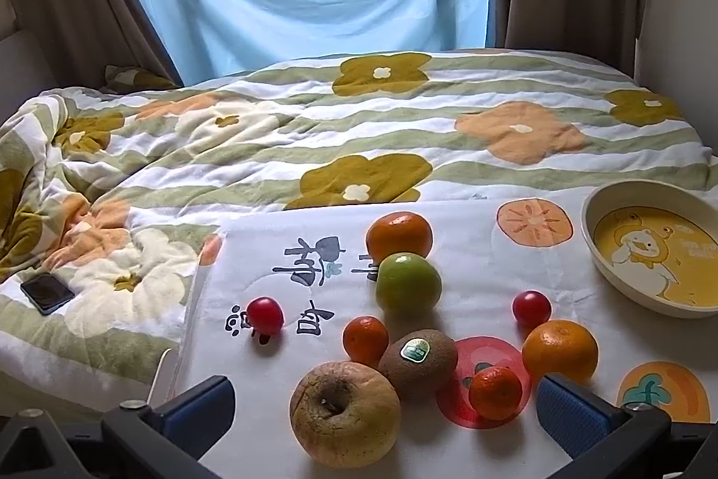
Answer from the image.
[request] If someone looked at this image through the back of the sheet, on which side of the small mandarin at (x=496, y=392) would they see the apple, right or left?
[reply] right
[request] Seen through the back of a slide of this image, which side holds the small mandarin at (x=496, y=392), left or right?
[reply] left
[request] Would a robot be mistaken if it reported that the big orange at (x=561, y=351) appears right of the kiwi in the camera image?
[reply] no
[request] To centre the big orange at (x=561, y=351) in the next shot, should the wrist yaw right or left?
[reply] right
